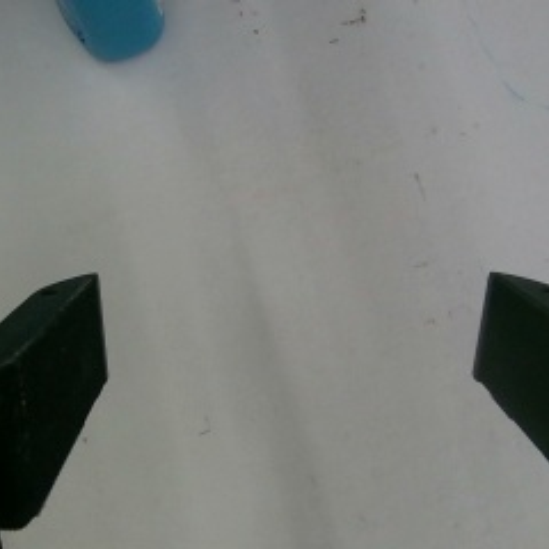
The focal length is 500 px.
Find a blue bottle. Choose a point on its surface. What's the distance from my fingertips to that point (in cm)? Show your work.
Where the fingertips would meet: pixel (285, 312), depth ≈ 11.2 cm
Blue bottle: pixel (117, 26), depth ≈ 22.8 cm
Ahead = object depth - fingertip depth = 22.8 - 11.2 = 11.6 cm
Right of the fingertips ≈ -6.8 cm
Down from the fingertips ≈ -12.3 cm
Total distance = √(ahead² + right² + down²) = √(11.6² + (-6.8)² + (-12.3)²) = 18.2 cm
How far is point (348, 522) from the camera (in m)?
0.219
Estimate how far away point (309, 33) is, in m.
0.259
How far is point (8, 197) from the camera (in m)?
0.243
